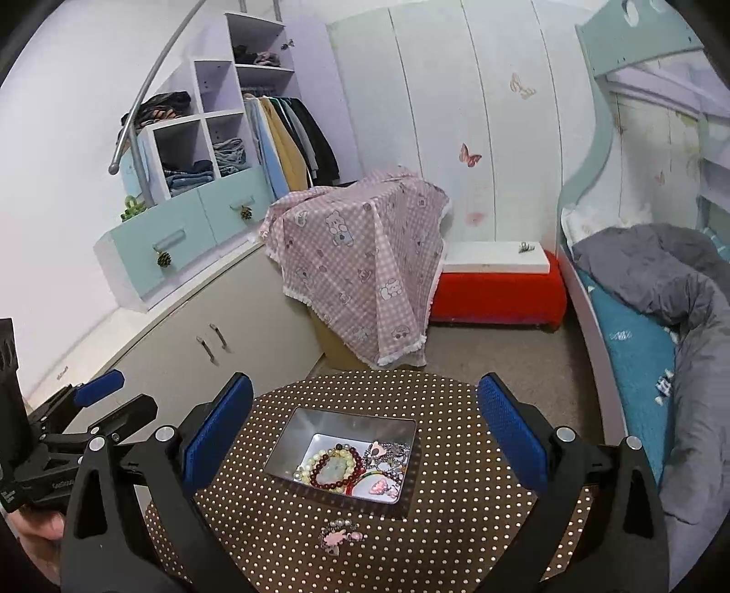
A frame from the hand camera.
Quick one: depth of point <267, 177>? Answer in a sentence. Seen from the camera, point <267, 177> lies at a depth of 43.9 inches.
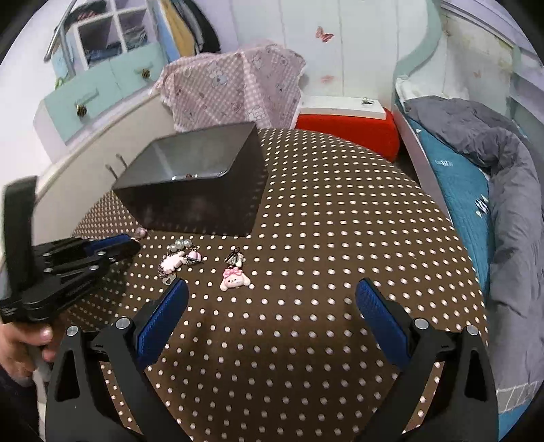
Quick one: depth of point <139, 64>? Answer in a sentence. Seen from the camera, point <139, 64> lies at a depth of 26.5 inches.
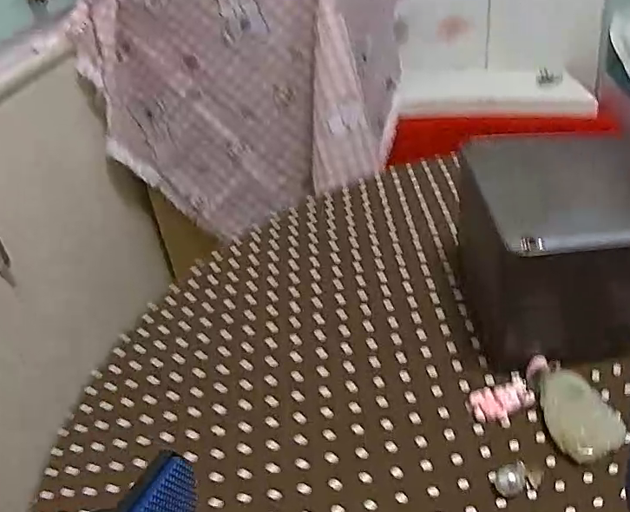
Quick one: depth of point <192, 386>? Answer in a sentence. Seen from the camera, point <192, 386> lies at a depth of 9.4 inches.
